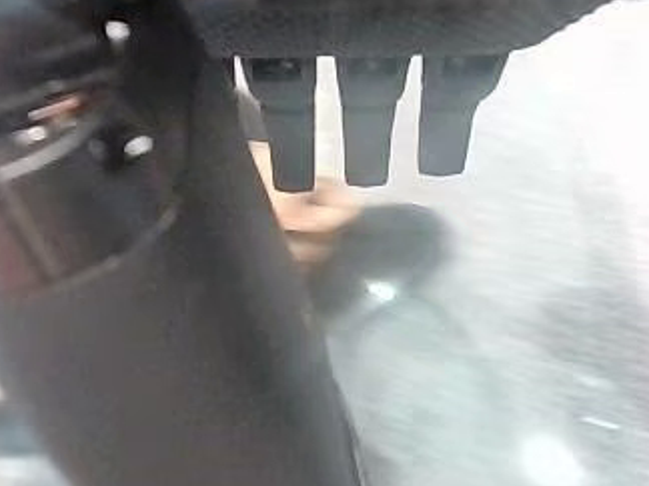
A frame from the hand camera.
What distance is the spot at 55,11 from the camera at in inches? approximately 2.4 inches
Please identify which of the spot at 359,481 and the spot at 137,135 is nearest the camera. the spot at 137,135
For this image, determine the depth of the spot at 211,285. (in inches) approximately 3.2 inches
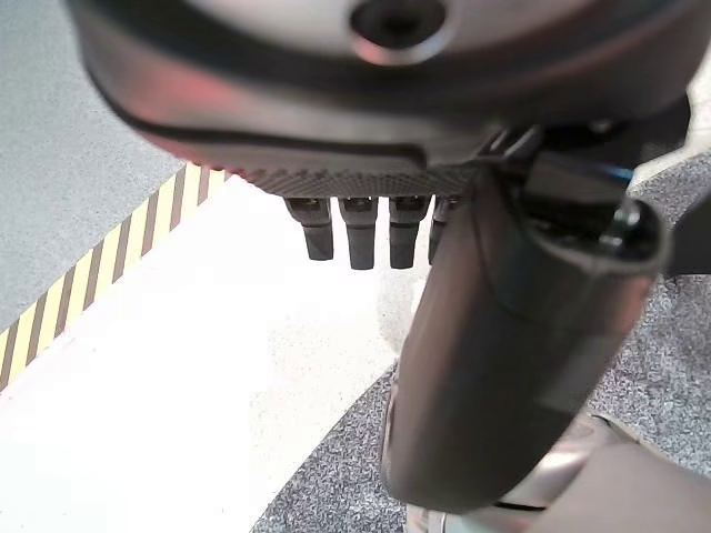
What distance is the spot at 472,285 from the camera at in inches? approximately 2.9 inches
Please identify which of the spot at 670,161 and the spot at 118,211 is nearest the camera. the spot at 670,161
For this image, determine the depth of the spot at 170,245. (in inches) approximately 22.6 inches
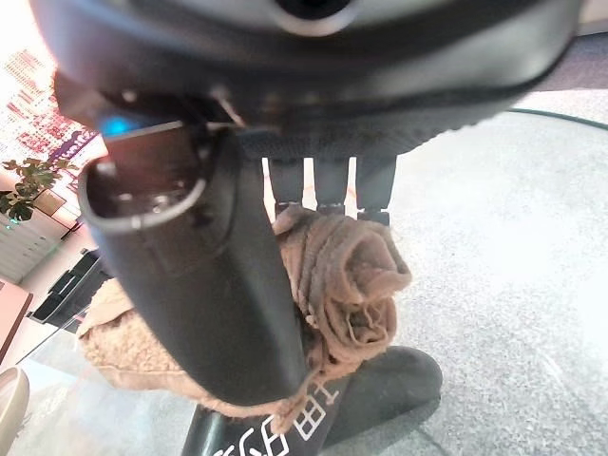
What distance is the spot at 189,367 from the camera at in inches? approximately 3.5 inches
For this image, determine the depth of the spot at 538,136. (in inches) approximately 24.9 inches
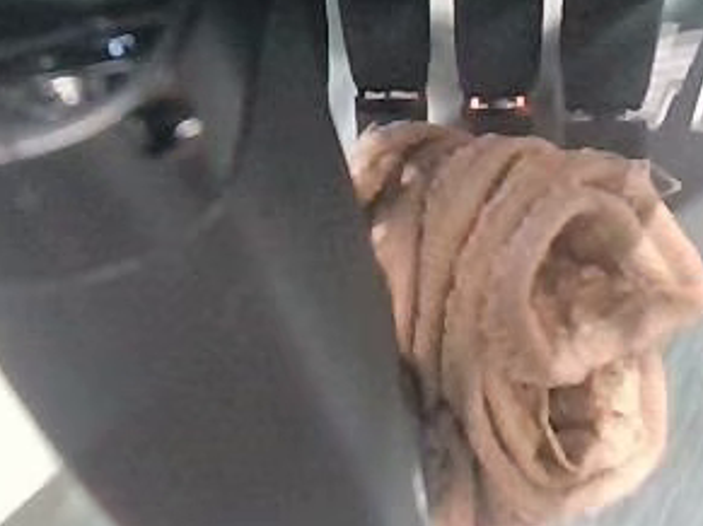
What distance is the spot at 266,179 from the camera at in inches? approximately 2.9 inches
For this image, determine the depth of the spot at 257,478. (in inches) approximately 3.6 inches
